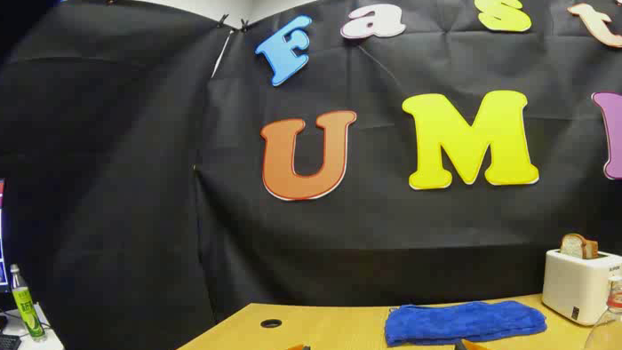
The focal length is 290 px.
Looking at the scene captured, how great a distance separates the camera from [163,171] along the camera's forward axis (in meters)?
0.847

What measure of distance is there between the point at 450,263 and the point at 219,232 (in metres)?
0.697

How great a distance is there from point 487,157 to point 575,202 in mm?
277

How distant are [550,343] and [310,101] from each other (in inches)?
37.43

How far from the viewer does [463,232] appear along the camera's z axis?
0.595 meters

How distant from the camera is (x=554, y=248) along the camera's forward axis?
1.598 feet

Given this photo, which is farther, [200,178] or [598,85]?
[200,178]

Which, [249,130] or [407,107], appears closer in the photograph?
[407,107]

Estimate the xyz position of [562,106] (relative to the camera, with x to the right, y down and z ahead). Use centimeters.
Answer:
(65.0, -27.0, 54.0)

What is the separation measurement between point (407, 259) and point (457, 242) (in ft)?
0.439

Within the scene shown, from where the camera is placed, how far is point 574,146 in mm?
505

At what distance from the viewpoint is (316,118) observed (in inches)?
33.88

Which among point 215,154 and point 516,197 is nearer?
point 516,197

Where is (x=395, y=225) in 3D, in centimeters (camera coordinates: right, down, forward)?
(20.8, 13.9, 66.7)

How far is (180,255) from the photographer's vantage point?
2.664 feet

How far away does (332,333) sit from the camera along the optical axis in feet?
1.664

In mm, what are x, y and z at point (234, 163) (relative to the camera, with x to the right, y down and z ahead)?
(-249, -48, 899)

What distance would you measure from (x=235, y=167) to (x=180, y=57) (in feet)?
1.992

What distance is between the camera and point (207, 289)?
0.833m

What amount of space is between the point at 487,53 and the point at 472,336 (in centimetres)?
85.8

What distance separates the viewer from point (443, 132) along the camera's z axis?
26.51 inches
